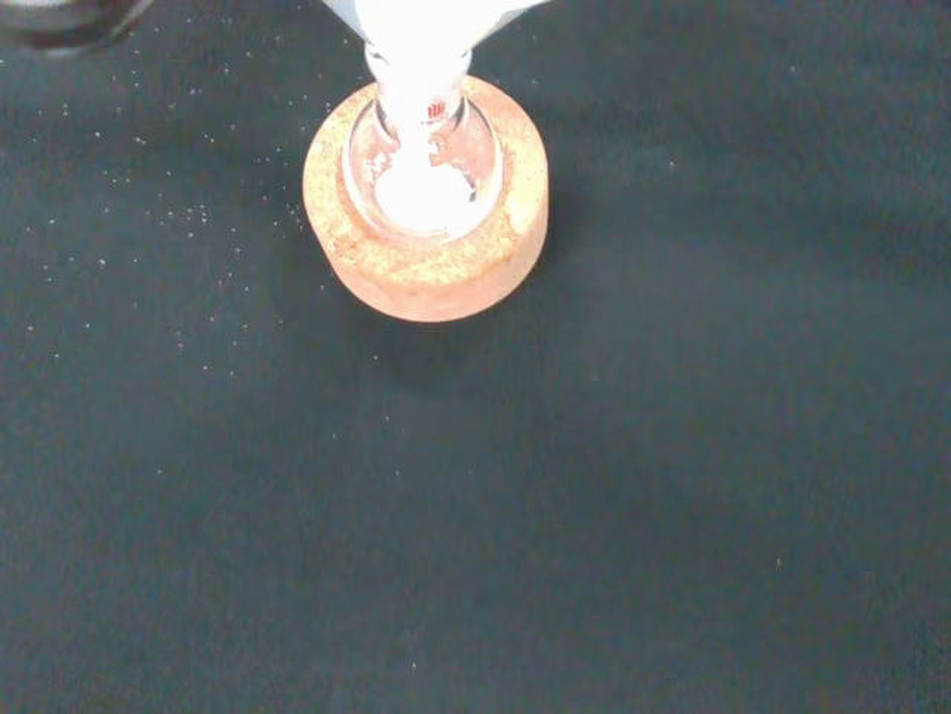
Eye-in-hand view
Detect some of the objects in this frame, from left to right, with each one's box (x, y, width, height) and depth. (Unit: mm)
round cork ring: [303, 77, 245, 246], 281 mm
glass flask: [342, 43, 162, 201], 271 mm
white powder: [374, 135, 100, 99], 279 mm

